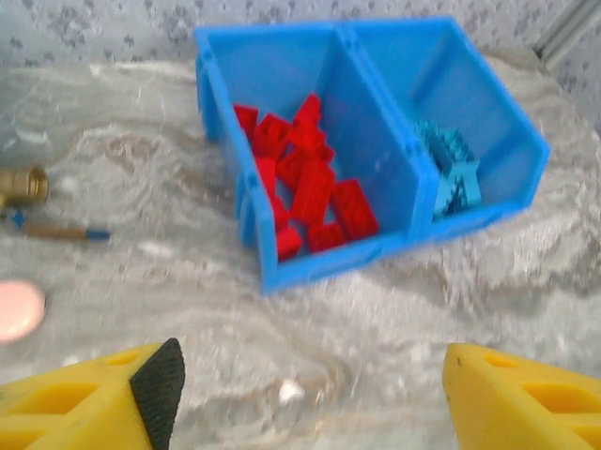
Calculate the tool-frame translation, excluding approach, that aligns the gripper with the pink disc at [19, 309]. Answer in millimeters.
left by 228 millimeters, down by 112 millimeters

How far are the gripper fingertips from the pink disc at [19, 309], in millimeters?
approx. 299 millimeters

